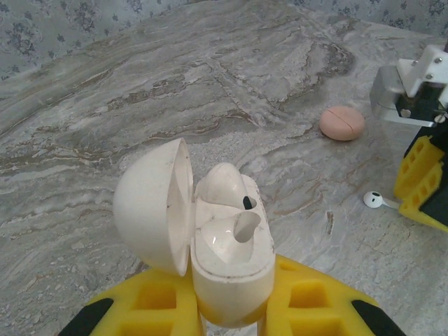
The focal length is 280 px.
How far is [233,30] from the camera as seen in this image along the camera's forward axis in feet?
1.711

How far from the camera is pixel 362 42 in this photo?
1.560ft

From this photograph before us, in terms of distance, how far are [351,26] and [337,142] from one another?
1.128 ft

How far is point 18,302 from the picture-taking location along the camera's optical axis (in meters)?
0.206

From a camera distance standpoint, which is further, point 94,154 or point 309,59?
point 309,59

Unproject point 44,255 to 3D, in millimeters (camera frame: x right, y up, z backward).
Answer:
(-155, -74, -231)

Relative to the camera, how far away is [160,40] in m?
0.504

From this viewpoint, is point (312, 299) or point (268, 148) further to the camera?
point (268, 148)

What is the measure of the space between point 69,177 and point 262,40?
388 millimetres

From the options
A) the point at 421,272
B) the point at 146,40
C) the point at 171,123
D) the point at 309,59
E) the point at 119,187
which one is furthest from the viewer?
the point at 146,40

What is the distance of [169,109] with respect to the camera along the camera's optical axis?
36.0 cm

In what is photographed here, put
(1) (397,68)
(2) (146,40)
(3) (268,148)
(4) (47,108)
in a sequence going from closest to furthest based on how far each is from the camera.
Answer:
(1) (397,68), (3) (268,148), (4) (47,108), (2) (146,40)

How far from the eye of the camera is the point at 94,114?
1.180 ft

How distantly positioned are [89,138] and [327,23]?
0.486 meters

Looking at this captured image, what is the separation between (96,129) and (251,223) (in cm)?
32.1

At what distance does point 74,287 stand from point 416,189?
0.281 metres

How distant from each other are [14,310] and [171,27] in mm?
513

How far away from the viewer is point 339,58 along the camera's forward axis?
44.0cm

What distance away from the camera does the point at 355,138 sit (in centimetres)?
31.6

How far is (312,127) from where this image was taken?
1.083ft

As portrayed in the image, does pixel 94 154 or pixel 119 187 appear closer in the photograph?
pixel 119 187

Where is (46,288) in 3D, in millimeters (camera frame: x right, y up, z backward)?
(-141, -94, -212)

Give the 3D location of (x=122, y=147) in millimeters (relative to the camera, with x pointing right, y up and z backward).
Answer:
(-120, 24, -316)
